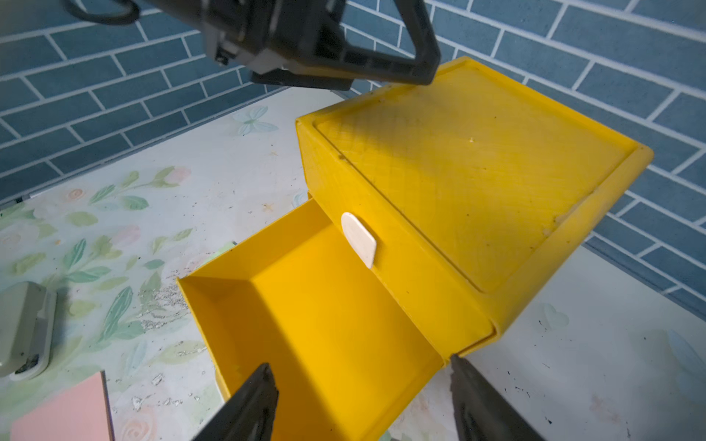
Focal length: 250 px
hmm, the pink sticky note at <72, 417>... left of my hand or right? Left
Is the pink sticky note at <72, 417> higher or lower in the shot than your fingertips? Lower
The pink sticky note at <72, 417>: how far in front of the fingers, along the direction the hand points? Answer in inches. 3.4 inches
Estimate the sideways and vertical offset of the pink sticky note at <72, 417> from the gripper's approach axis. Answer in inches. Left: 12.0 inches, down: 7.7 inches
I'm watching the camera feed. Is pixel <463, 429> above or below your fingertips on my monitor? Below
